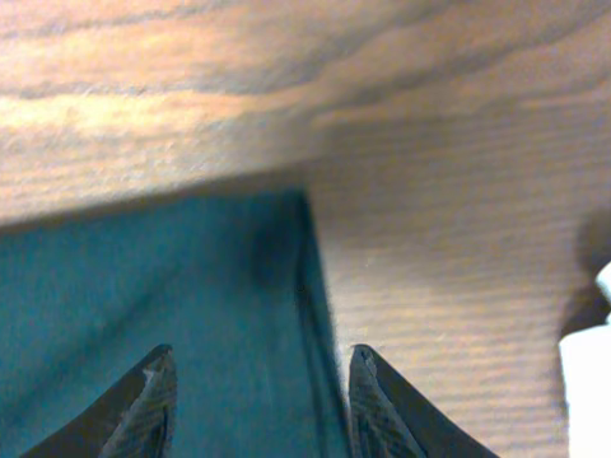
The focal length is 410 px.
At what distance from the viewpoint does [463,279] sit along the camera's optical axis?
0.167 m

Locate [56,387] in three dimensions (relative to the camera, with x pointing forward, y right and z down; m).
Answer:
(0.168, -0.108, 0.069)

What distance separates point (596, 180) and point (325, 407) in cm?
13.5

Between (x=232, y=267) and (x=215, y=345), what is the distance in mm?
33

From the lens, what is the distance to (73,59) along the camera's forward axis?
16.3cm

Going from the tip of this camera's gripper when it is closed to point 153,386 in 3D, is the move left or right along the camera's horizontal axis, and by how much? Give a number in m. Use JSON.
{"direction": "left", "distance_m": 0.018}

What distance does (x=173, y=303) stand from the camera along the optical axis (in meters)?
0.167

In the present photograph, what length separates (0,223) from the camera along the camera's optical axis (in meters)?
0.165

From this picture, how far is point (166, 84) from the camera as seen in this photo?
6.44 inches

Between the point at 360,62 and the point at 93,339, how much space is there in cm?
15.8

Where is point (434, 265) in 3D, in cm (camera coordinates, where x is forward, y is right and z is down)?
(16.6, 5.0, 1.4)

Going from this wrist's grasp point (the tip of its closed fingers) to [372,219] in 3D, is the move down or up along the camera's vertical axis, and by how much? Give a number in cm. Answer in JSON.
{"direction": "up", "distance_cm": 3.8}

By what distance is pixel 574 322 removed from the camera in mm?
167

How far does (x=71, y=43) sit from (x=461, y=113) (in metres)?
0.161

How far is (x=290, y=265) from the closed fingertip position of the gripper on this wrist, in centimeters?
7.5

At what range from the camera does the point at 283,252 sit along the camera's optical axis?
0.166 metres

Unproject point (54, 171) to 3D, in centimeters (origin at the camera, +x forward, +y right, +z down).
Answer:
(16.5, -10.7, -2.5)

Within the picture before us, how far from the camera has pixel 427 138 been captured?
16.5cm

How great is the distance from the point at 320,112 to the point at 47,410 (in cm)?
17.2

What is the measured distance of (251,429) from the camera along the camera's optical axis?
16.9cm

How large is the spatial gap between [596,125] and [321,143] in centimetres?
10.1

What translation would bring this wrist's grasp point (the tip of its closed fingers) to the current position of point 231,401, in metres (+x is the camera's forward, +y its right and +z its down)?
(0.074, -0.021, 0.037)
